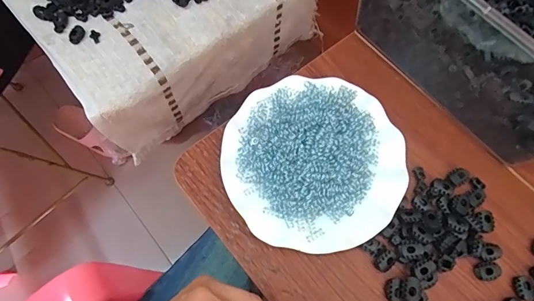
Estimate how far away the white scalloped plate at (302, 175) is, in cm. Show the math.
Endpoints: (219, 164), (406, 164)
Actual span ≈ 19.3 cm
Span in the image = 406 − 219 = 187 px
Focal length ≈ 360 px
Distance = focal length × actual span ÷ span in the image = 360 × 19.3 ÷ 187 = 37.2 cm
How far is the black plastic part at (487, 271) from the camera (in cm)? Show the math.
Endpoints: (473, 271), (501, 271)
Actual span ≈ 2.8 cm
Span in the image = 501 − 473 = 28 px
Distance = focal length × actual span ÷ span in the image = 360 × 2.8 ÷ 28 = 36.0 cm
